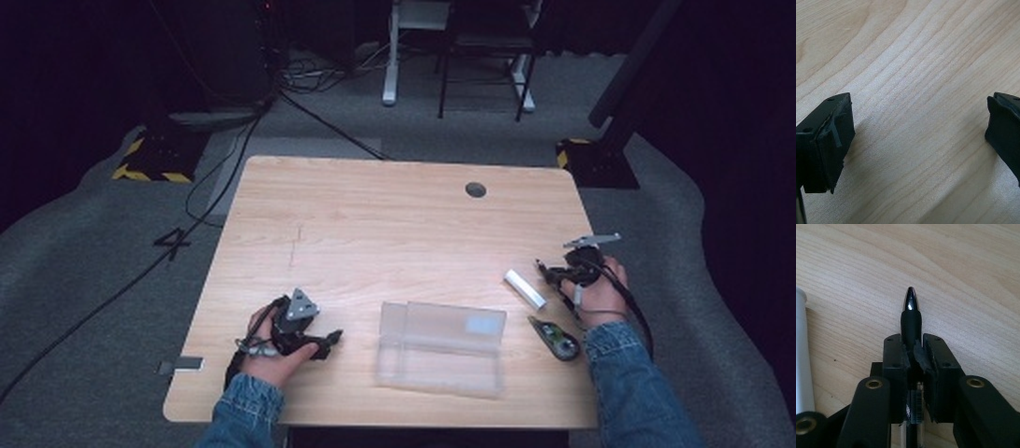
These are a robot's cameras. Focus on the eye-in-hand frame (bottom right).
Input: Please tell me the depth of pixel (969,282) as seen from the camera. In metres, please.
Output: 0.14 metres or so.
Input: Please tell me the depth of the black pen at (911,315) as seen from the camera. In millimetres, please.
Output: It's roughly 96 millimetres from the lens.
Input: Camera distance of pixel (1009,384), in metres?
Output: Close to 0.12 metres.
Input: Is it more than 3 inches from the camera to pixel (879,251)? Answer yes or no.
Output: Yes.
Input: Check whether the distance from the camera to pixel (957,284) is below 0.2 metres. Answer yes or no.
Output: Yes.
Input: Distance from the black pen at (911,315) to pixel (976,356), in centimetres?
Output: 5 centimetres
